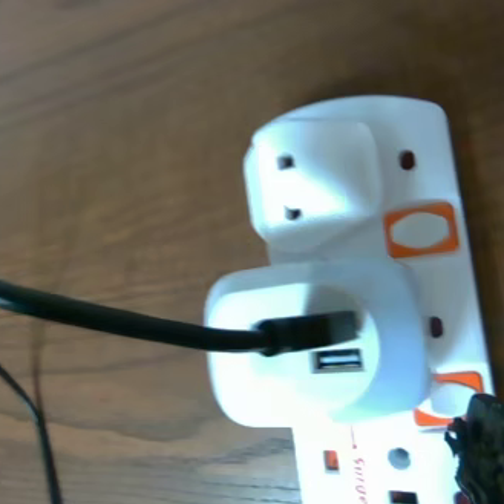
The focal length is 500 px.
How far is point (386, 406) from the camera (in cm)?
13.7
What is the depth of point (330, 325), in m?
0.119
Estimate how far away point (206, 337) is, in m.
0.098
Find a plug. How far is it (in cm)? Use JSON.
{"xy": [311, 158], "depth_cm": 17.2}
